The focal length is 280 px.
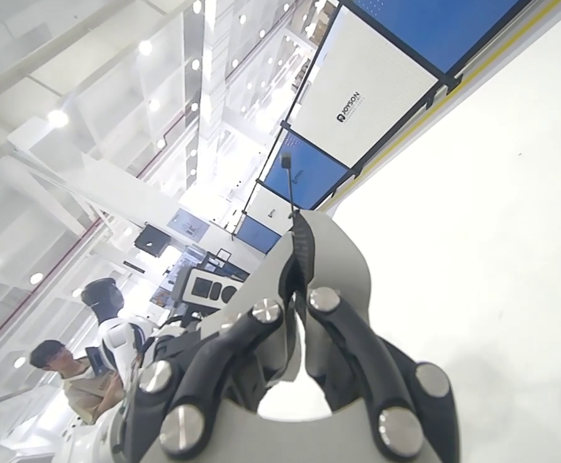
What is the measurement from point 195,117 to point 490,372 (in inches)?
230.72

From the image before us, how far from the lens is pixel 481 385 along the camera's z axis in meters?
0.179

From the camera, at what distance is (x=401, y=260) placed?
355mm

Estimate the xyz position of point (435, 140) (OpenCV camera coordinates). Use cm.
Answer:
(26.5, -15.5, 44.1)

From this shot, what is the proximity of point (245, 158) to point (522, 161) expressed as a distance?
5.889 m

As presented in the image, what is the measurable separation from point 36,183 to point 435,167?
4.439 metres

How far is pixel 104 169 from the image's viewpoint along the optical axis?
370.2 cm

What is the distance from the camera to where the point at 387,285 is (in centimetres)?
35.7

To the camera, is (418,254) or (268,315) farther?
(418,254)

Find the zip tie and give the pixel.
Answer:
(290, 186)

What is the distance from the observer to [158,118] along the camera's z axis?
4775mm

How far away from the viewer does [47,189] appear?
3.874 meters

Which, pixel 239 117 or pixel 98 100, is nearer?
pixel 98 100

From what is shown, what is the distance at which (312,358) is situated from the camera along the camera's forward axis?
91 mm

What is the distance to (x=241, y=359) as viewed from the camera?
80 millimetres

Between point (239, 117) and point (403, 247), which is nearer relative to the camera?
point (403, 247)

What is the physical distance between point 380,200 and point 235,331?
501 millimetres

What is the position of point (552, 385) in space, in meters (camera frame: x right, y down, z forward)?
(0.155, 0.088, 0.140)
